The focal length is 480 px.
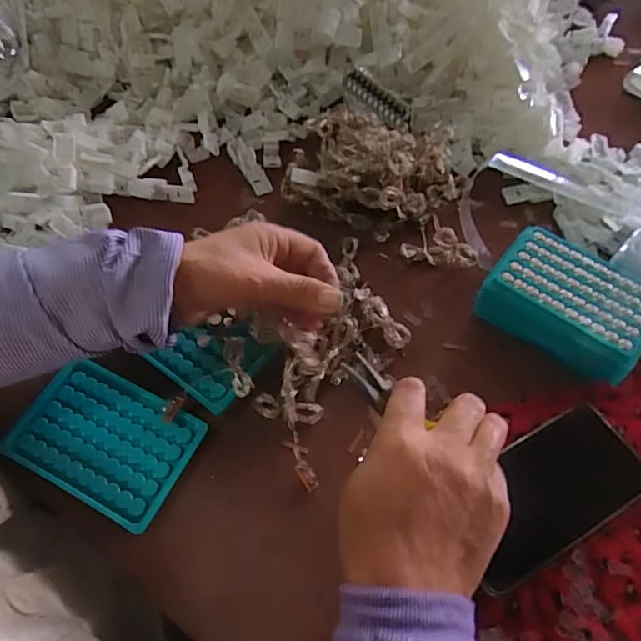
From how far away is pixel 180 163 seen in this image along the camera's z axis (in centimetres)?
52.1

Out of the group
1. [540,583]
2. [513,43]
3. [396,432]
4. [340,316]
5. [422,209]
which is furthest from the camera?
[513,43]

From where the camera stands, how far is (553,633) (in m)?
0.327

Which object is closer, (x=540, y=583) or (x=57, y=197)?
(x=540, y=583)

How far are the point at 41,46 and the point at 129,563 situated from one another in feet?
1.996

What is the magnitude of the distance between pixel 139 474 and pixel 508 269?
1.179 ft

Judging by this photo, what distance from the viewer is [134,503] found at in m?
0.333

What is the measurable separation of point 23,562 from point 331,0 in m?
0.616

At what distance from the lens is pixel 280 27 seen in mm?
574

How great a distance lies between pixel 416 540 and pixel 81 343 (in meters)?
0.235

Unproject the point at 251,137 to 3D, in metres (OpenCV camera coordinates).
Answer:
(-0.085, -0.212, 0.578)

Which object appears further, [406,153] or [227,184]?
[227,184]

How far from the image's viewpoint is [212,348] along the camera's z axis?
40.1cm

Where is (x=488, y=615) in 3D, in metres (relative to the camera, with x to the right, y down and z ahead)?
(0.111, 0.199, 0.326)

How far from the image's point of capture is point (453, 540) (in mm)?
252

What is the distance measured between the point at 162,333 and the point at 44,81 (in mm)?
433

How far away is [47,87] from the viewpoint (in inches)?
21.55

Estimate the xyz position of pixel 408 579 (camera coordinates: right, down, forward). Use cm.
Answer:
(4.2, 12.9, 23.7)

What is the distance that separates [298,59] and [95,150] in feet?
0.877

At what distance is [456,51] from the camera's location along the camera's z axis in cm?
62.2

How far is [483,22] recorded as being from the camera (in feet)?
2.009

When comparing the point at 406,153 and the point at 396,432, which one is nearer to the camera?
the point at 396,432

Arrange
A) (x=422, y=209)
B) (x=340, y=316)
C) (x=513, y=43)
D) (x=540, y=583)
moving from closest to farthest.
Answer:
(x=540, y=583), (x=340, y=316), (x=422, y=209), (x=513, y=43)
